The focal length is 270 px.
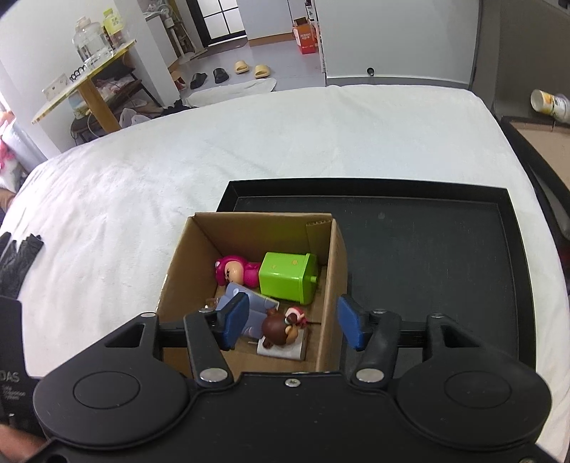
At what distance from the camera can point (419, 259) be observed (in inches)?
11.05

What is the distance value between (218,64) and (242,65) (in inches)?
16.95

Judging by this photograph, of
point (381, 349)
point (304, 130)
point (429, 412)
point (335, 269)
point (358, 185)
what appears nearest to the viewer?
point (429, 412)

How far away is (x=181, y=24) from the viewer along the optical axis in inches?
77.78

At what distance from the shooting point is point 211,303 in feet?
0.871

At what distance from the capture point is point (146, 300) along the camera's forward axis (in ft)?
1.024

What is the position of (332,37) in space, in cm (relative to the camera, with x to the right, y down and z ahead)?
(20.2, -102.7, 108.6)

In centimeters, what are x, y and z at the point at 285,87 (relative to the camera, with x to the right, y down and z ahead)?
(-4.8, -89.3, 142.3)

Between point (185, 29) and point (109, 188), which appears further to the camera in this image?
point (185, 29)

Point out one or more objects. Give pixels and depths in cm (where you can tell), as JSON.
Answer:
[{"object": "black tray", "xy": [427, 256], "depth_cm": 28.0}, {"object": "open cardboard box", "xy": [185, 263], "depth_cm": 23.8}, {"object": "white blanket", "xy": [285, 142], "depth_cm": 44.5}, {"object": "green cube", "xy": [285, 278], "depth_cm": 23.9}, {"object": "lavender block", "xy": [257, 310], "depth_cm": 23.3}, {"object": "glass jar", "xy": [89, 42]}]

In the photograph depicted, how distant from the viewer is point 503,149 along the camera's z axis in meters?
0.343

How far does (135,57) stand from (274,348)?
1.716 m

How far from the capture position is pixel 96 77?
1002mm

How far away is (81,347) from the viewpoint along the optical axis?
11.47 inches

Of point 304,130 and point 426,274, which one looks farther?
point 304,130

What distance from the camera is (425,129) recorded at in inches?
15.61

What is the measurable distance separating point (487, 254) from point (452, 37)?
1.369 metres

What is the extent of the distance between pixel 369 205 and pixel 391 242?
60 mm
